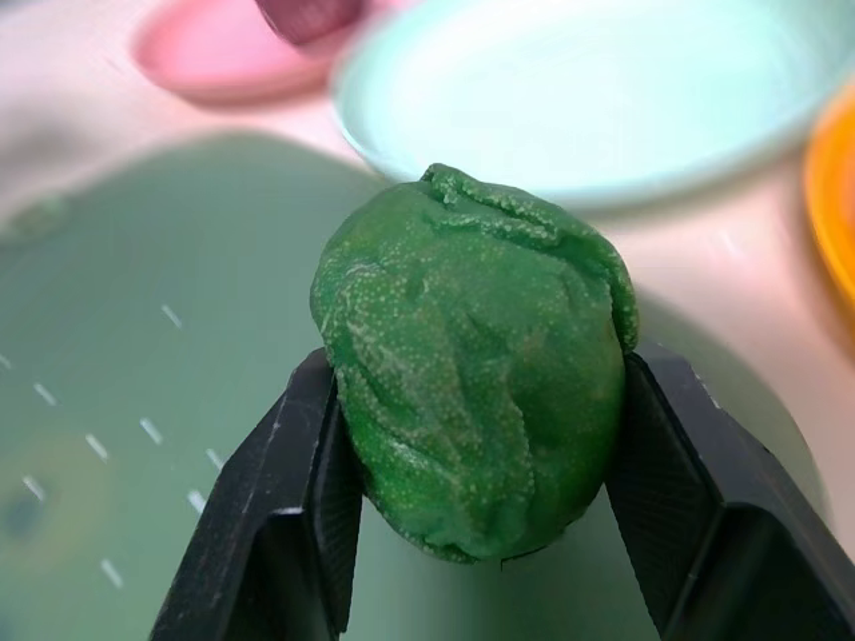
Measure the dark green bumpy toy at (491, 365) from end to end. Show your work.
Actual size ≈ 5.9 cm
Endpoints: (431, 167), (546, 544)
Apparent size = √((546 - 431)² + (544 - 167)²) = 394 px
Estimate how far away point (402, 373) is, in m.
0.064
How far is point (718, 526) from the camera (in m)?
0.059
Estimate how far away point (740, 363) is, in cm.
12.9
